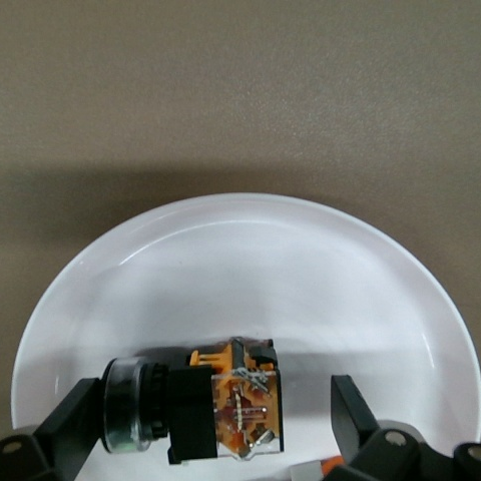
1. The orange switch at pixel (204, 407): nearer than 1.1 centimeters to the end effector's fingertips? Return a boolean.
False
